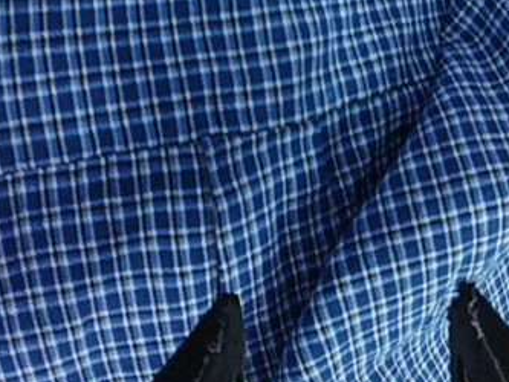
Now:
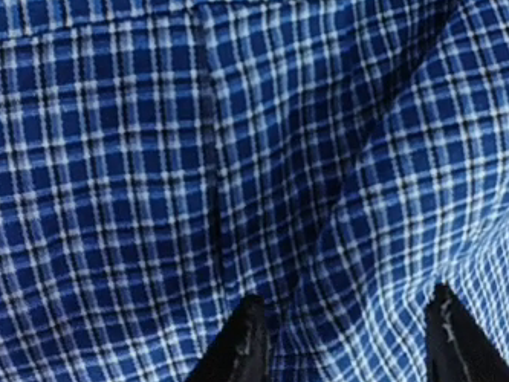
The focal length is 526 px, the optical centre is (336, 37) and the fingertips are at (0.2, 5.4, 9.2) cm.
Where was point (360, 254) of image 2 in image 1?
[334, 330]
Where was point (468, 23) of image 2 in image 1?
[424, 140]
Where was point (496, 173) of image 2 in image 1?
[447, 264]
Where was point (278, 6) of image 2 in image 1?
[266, 134]
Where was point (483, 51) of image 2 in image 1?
[436, 164]
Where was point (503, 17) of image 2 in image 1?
[454, 135]
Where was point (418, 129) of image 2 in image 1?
[380, 231]
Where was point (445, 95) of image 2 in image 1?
[403, 203]
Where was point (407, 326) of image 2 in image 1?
out of view
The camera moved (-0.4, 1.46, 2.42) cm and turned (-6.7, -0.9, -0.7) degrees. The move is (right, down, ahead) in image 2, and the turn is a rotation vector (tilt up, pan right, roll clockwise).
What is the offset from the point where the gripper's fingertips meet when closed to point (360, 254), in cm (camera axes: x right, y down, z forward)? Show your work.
Same point in image 1: (334, 330)
Lens distortion: too large to triangulate
Depth ≈ 9.8 cm
Right of the camera ≈ 0.5 cm
Down from the camera ≈ 4.3 cm
From the fingertips = (right, down, depth) − fingertips = (0.5, 4.3, 9.8) − (0.2, 5.4, 9.2) = (0.3, -1.1, 0.6) cm
Between the fingers? maybe
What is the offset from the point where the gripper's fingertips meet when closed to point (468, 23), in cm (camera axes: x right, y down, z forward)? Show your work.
Same point in image 1: (424, 140)
Lens distortion: small
Corrected for the turn = (424, 140) rotated by (6.7, 0.9, 0.7) degrees = (430, 79)
Disparity in y = 79 − 23 = 56 px
Pixels from centre = 79 − 37 = 42 px
Depth = (focal length × move down − pixels from centre × move ahead) ÷ disparity = (526 × 1.46 − 42 × 2.42) ÷ 56 = (767.96 − 101.64) ÷ 56 = 666.32 ÷ 56 = 11.9 cm
Right of the camera = (x − centre x) × depth ÷ focal length = (468 − 336) × 11.9 ÷ 526 = 3.0 cm
Down from the camera = (y − centre y) × depth ÷ focal length = (23 − 37) × 11.9 ÷ 526 = -0.3 cm
From the fingertips = (right, down, depth) − fingertips = (3.0, -0.3, 11.9) − (0.2, 5.4, 9.2) = (2.8, -5.7, 2.7) cm
Between the fingers? no
